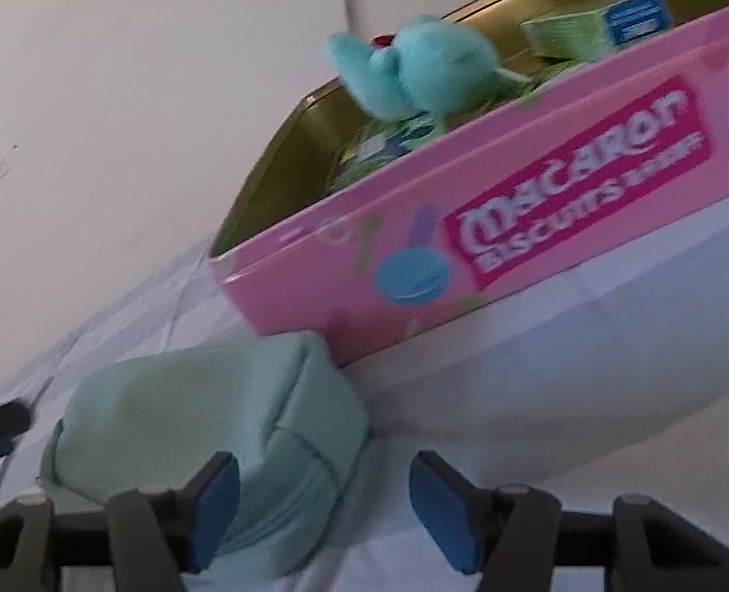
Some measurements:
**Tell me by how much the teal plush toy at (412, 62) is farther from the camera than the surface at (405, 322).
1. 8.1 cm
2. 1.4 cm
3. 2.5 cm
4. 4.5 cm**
1.

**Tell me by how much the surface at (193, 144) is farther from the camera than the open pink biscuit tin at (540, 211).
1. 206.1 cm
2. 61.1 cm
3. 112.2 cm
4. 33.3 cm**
4.

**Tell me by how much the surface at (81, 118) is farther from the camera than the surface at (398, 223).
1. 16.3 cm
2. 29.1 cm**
2.

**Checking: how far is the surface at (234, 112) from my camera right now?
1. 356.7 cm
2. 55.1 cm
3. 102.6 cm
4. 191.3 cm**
2.

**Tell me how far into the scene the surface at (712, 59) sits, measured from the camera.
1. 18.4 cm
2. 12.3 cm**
1.

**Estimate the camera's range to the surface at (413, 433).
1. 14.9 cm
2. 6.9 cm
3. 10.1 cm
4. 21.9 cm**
4.

